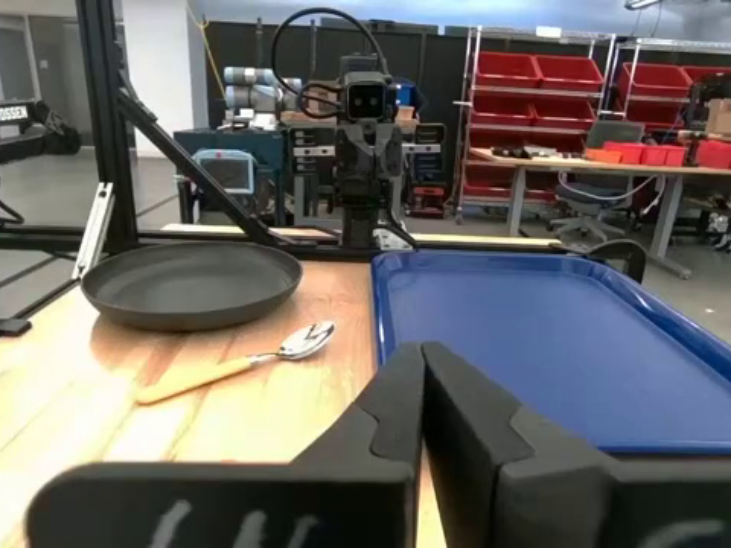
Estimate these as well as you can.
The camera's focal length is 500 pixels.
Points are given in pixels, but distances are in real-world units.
Euclidean distance the spot at <637, 289> to the spot at <285, 393>: 49.5 centimetres
further back: the spot at <124, 169> or the spot at <165, 471>: the spot at <124, 169>
depth of the spot at <285, 393>: 42.2 centimetres
line length the spot at <669, 116> to the spot at <54, 34>: 571.4 centimetres
the spot at <165, 471> ↔ the spot at <124, 169> distance: 76.6 centimetres
depth reading for the spot at <54, 34>: 470.4 centimetres
the spot at <669, 116> range from camera: 427.2 centimetres
